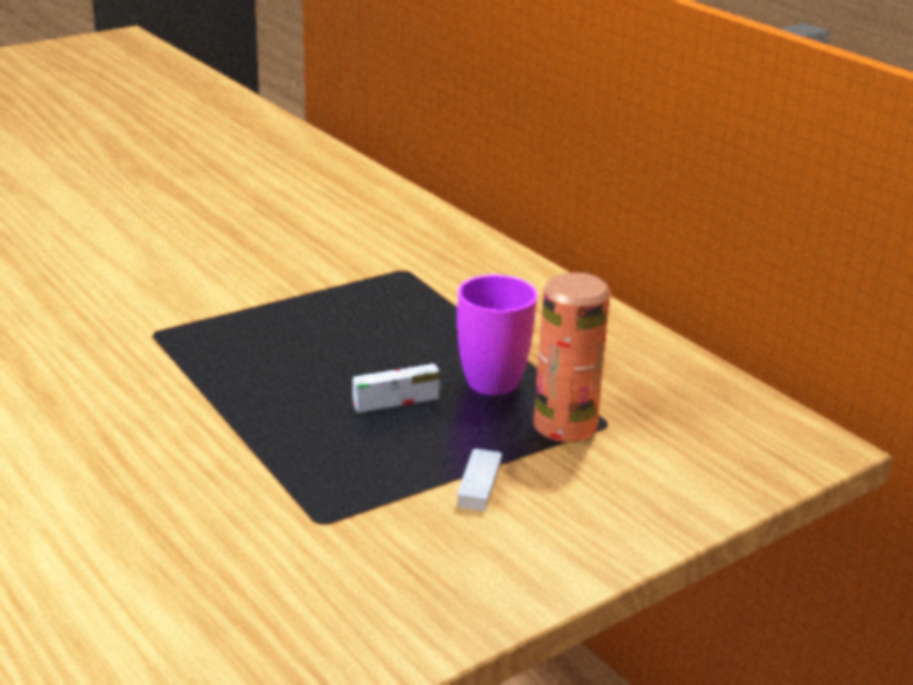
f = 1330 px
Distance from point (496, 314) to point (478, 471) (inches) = 5.6 inches
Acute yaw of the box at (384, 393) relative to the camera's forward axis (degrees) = 68°
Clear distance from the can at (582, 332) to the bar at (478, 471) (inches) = 2.1 inches
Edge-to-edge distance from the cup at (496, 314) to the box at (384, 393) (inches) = 1.0 inches
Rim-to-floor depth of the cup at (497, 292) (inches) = 3.2 inches
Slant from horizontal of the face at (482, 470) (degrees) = 0°
